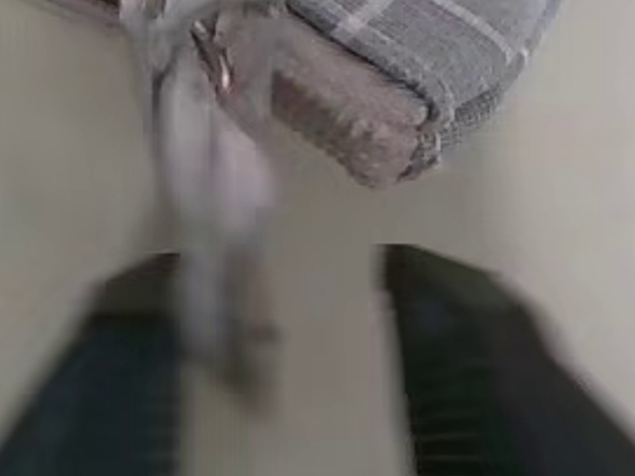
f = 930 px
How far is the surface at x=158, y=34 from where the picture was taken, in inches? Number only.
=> 3.4
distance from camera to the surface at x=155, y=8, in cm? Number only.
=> 8.6
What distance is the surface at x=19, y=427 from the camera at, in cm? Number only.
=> 7.1
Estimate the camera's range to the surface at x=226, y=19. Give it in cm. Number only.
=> 9.0
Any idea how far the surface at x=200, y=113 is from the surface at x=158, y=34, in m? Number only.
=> 0.010
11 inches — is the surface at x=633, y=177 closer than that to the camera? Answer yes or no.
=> yes
